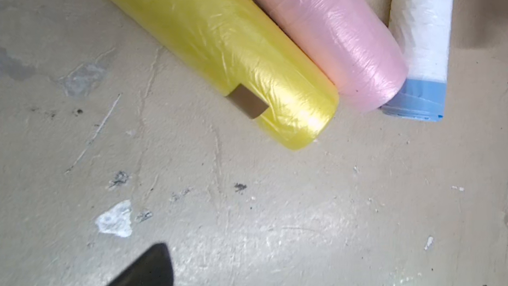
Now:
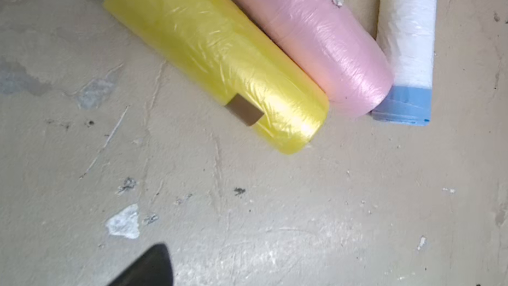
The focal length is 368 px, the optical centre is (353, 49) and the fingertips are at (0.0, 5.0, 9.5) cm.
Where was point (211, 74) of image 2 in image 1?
[212, 62]
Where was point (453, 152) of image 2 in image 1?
[463, 149]
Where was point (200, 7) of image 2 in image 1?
out of view
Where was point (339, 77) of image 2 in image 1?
[350, 69]
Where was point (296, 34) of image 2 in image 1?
[304, 20]
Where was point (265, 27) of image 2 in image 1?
[271, 12]
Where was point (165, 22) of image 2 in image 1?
[162, 2]
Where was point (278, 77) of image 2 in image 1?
[284, 67]
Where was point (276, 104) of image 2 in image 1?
[282, 96]
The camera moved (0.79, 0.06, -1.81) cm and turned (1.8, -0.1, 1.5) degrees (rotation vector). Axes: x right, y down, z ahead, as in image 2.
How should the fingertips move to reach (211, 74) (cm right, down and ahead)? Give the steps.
Match in image 1: (212, 62)
Lens distortion: small
Corrected for the turn = (212, 62) rotated by (-1.8, 0.1, -1.5) degrees = (213, 77)
Shift in y = 77 − 74 = 3 px, too small to triangulate
Depth ≈ 19.7 cm
Right of the camera = (x − centre x) × depth ÷ focal length = (211 − 353) × 19.7 ÷ 368 = -7.6 cm
Down from the camera = (y − centre y) × depth ÷ focal length = (74 − 49) × 19.7 ÷ 368 = 1.3 cm
From the fingertips = (right, down, depth) − fingertips = (-7.6, 1.3, 19.7) − (0.0, 5.0, 9.5) = (-7.6, -3.7, 10.2) cm
Between the fingers? no
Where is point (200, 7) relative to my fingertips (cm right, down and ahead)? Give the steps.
Match in image 1: out of view, so can't triangulate
Depth ≈ 18.9 cm
Right of the camera ≈ -7.8 cm
Down from the camera ≈ -2.0 cm
From the fingertips = (right, down, depth) − fingertips = (-7.8, -2.0, 18.9) − (0.0, 5.0, 9.5) = (-7.8, -7.0, 9.4) cm
Between the fingers? no
